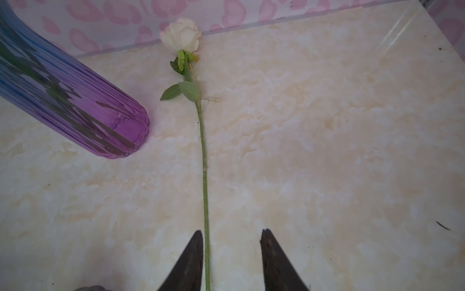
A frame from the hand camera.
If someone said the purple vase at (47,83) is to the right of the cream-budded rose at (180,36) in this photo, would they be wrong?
yes
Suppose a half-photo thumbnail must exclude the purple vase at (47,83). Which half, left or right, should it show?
right
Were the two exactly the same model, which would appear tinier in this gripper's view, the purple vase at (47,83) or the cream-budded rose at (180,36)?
the cream-budded rose
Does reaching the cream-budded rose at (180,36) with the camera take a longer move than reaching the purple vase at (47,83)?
yes
